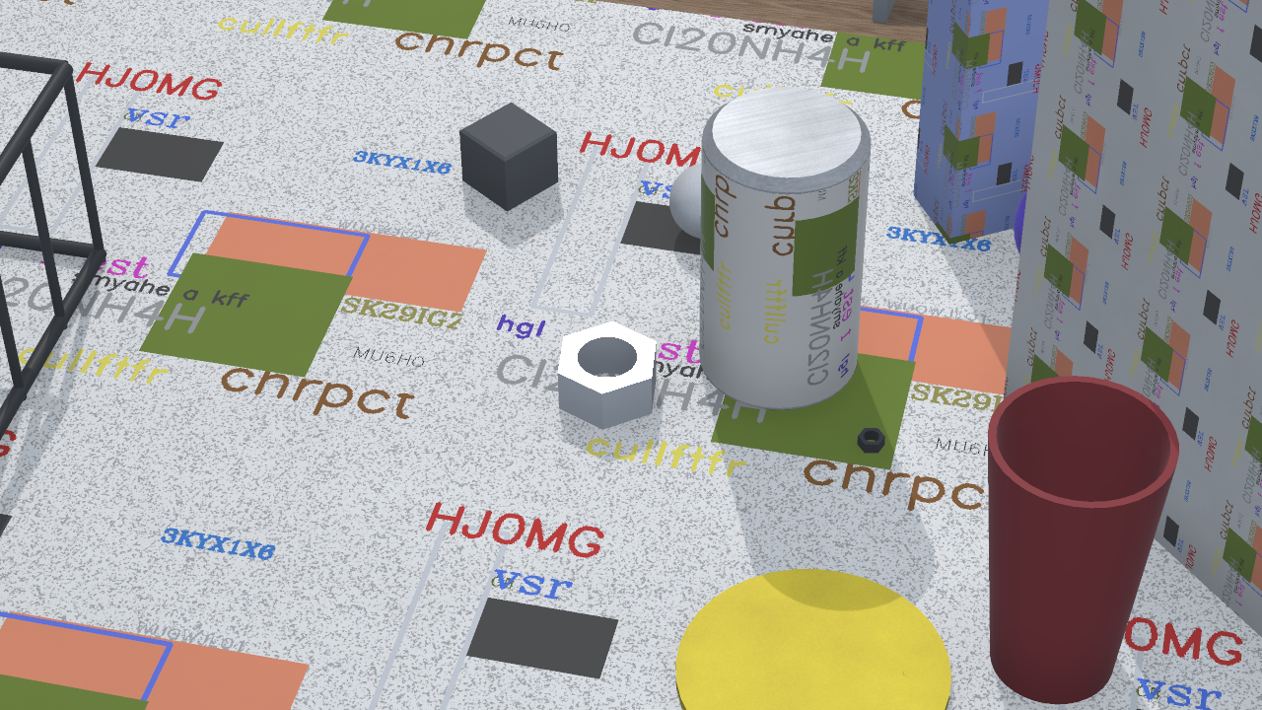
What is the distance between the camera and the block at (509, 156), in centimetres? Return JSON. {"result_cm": 118.8}
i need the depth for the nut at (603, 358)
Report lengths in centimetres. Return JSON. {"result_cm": 112.2}
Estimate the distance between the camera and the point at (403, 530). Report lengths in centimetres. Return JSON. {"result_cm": 106.2}
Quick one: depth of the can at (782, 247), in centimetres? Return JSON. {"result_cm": 104.7}
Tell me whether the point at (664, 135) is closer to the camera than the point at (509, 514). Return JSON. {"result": false}
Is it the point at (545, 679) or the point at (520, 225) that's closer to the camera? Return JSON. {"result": "point at (545, 679)"}
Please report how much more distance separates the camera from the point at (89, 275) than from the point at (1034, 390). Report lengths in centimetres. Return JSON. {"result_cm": 21.3}
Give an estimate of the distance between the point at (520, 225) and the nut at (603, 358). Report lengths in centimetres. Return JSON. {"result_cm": 10.5}
